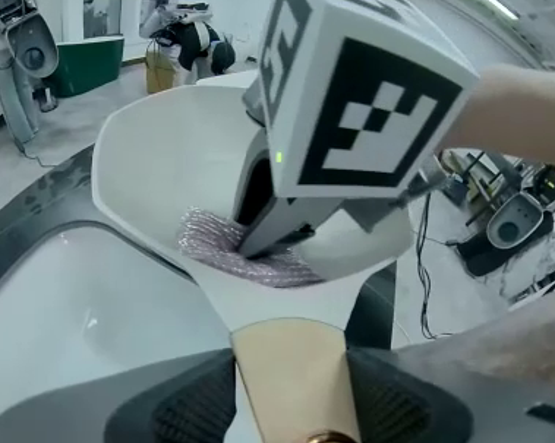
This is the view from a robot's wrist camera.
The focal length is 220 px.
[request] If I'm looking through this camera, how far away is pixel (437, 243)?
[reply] I'd estimate 169.5 centimeters.
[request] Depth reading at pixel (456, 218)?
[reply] It's roughly 210.3 centimeters from the lens.
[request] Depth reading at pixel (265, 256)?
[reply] I'd estimate 19.3 centimeters.
